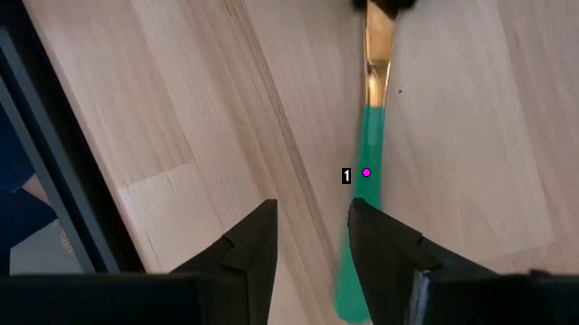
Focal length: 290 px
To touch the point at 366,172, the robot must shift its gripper 0.9 in right, 0.3 in up and 0.9 in forward.
